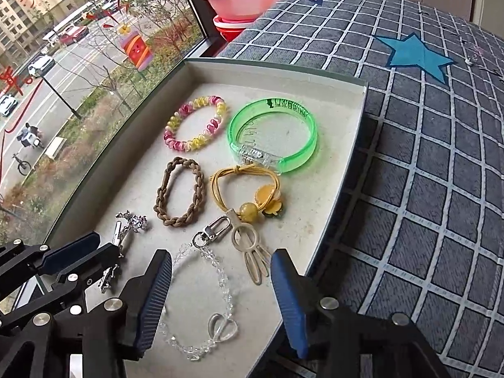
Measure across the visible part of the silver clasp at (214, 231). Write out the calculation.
True size: about 3.3 cm
Endpoints: (194, 246), (230, 220)
Size in the image = sqrt((230 - 194)^2 + (246 - 220)^2) = 44 px
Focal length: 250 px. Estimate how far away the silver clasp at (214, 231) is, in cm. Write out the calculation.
Depth = focal length * true size / size in the image = 250 * 3.3 / 44 = 18.8 cm
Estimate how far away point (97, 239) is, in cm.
18.4
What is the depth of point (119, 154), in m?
0.244
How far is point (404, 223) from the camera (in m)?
0.147
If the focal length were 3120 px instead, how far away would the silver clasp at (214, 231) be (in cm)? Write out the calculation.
Depth = focal length * true size / size in the image = 3120 * 3.3 / 44 = 234.0 cm
